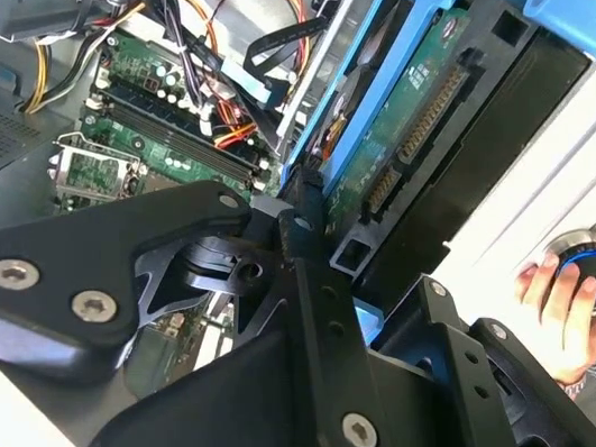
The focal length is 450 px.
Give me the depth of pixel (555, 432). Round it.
~9 cm

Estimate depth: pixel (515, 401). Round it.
~10 cm

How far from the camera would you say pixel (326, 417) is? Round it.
~6 cm

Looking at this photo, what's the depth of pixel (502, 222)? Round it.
~44 cm

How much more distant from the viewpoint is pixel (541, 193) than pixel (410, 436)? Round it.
~35 cm

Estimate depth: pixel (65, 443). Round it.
~6 cm

